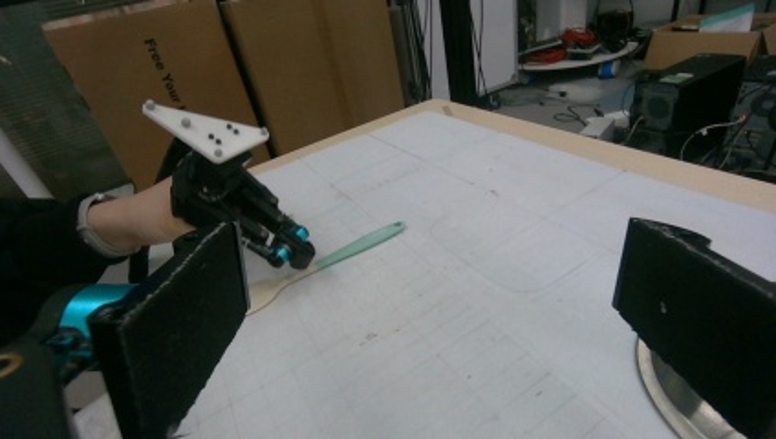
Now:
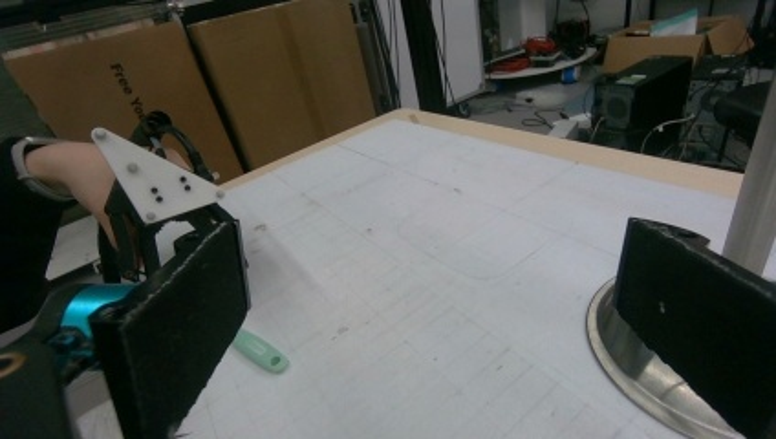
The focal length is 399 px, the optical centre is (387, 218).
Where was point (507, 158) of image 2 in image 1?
[548, 160]
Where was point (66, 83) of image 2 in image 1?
[102, 56]
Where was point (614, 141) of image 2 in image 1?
[651, 142]
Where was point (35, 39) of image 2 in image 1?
[74, 11]
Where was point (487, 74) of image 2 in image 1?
[520, 64]
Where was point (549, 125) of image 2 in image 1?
[583, 121]
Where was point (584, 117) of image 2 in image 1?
[621, 116]
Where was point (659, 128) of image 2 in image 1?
[703, 132]
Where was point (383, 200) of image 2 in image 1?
[415, 197]
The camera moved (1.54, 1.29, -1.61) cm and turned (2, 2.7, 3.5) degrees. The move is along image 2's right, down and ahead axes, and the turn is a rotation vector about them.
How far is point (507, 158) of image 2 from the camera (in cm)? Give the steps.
Match in image 1: (548, 160)
Lens distortion: small
With the camera's turn undone = (548, 160) rotated by (-2, -2.7, -3.5) degrees = (523, 166)
Parallax in x = 523 - 507 = 16 px
Pixels from centre = 523 - 387 = 136 px
Depth = (focal length * move right - pixels from centre * move ahead) / parallax = (399 * 1.54 - 136 * (-1.61)) / 16 = (614.46 - (-218.96)) / 16 = 833.42 / 16 = 52.1 cm
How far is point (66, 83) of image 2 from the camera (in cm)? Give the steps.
Match in image 1: (102, 56)
Lens distortion: small
With the camera's turn undone = (102, 56) rotated by (-2, -2.7, -3.5) degrees = (67, 85)
Parallax in y = 85 - 83 = 2 px, too small to triangulate
Depth by eye ~ 163.8 cm
